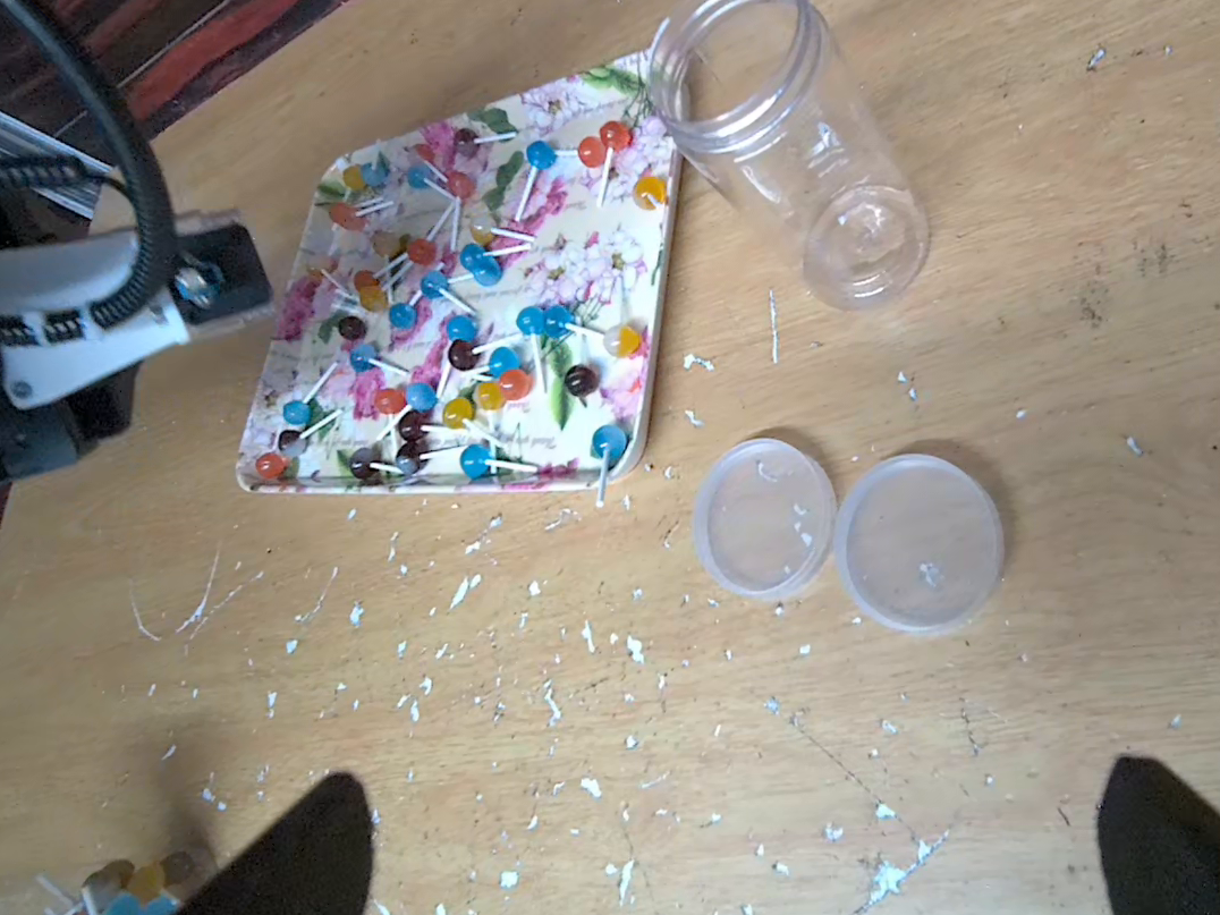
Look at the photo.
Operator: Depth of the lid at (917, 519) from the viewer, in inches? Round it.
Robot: Somewhere near 10 in.
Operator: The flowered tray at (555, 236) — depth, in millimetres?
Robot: Around 396 mm.
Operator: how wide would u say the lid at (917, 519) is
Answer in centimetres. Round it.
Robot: 6 cm, roughly.
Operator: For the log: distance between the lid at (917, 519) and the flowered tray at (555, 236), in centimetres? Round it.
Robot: The distance is about 23 cm.
